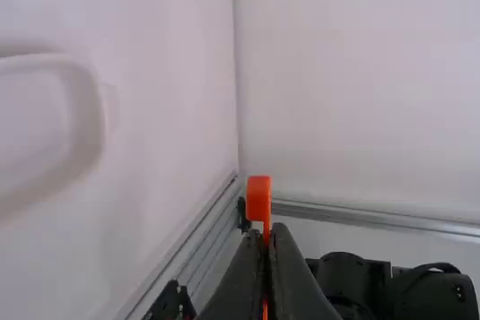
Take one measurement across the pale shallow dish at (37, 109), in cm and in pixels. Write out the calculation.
Physical size ~ 14.6 cm
Opposite edges: (37, 54), (37, 202)
Size in pixels = 202 - 54 = 148 px
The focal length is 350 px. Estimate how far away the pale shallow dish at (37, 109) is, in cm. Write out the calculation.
Depth = focal length * physical size / size in pixels = 350 * 14.6 / 148 = 34.5 cm
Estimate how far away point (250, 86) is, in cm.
96.1
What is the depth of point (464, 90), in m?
0.813
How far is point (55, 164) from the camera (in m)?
0.390
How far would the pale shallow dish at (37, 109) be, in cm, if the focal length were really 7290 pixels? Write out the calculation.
Depth = focal length * physical size / size in pixels = 7290 * 14.6 / 148 = 719.1 cm
